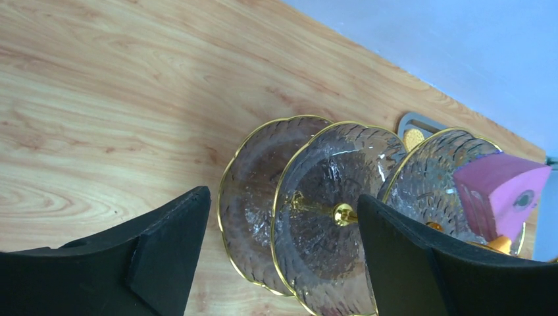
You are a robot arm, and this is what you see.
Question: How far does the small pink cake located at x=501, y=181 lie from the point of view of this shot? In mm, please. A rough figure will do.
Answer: 174 mm.

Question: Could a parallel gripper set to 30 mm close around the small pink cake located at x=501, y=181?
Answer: No.

